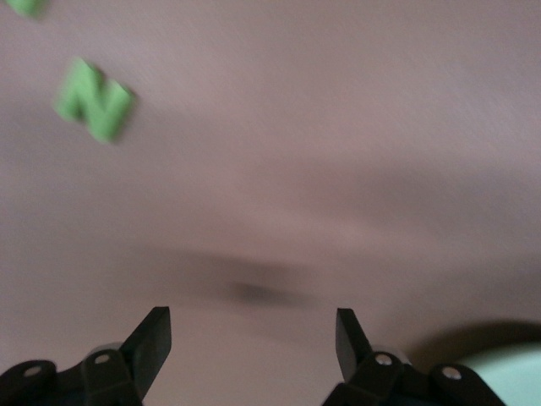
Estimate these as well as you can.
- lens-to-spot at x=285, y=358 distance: 8.2 inches
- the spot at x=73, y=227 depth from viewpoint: 7.7 inches
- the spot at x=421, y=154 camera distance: 6.8 inches
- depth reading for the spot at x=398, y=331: 7.8 inches
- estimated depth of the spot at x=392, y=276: 7.5 inches
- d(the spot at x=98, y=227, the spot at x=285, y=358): 5.5 inches
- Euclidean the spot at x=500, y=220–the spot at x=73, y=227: 9.7 inches
